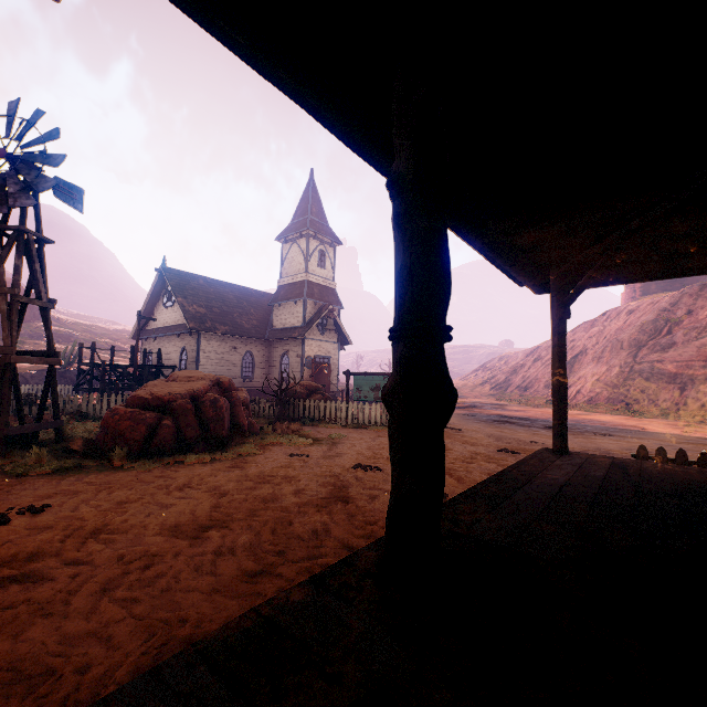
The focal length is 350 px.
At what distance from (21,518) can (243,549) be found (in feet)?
10.2

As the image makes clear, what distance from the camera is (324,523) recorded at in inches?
187

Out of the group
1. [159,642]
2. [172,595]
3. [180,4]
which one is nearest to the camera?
[180,4]

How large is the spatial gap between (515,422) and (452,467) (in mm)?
11848

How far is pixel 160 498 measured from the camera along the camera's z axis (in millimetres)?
5438

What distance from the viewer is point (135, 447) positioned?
783 cm

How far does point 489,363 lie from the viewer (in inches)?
2709

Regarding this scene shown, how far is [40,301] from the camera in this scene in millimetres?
8891

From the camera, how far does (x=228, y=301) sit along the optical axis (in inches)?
1148

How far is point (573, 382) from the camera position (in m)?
37.3

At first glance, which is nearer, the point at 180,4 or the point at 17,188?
the point at 180,4

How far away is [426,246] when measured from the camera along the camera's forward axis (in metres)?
1.75

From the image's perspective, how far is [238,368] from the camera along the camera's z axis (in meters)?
26.6

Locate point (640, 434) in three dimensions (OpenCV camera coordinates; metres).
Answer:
(12.00, 3.40, 14.80)

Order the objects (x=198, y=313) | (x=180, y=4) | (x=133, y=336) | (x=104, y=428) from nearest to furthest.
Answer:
1. (x=180, y=4)
2. (x=104, y=428)
3. (x=198, y=313)
4. (x=133, y=336)

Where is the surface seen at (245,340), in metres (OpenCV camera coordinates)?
(-8.29, -0.98, 27.22)

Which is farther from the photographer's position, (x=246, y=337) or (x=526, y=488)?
(x=246, y=337)

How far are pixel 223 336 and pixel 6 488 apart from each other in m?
20.7

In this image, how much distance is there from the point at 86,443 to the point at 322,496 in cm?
598

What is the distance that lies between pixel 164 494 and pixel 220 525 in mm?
1713

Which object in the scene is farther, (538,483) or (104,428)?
(104,428)

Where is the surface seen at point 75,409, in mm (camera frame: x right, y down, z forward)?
(-11255, 2260, 14320)

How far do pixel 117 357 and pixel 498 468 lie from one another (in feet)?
161
